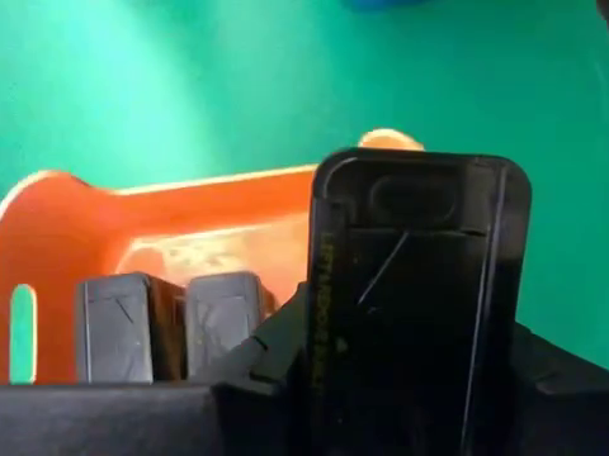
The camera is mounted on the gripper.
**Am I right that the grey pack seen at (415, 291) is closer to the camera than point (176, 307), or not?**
Yes.

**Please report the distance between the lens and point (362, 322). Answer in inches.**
2.6

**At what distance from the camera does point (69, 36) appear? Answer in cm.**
30.6

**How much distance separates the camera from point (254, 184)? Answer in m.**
0.229

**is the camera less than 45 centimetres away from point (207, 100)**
Yes.

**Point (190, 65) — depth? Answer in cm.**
30.2

